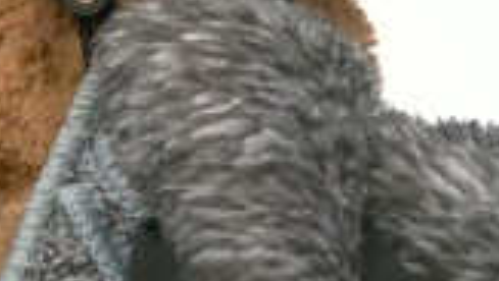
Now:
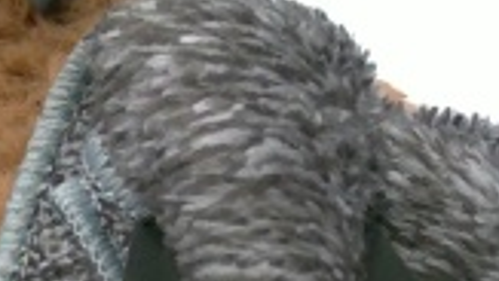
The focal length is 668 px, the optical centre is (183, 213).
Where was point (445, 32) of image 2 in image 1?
out of view
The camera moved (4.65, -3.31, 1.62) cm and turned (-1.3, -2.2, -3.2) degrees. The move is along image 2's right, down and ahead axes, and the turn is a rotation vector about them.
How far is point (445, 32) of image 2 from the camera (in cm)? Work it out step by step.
In image 1: out of view, so can't triangulate
Depth by eye ≈ 31.3 cm
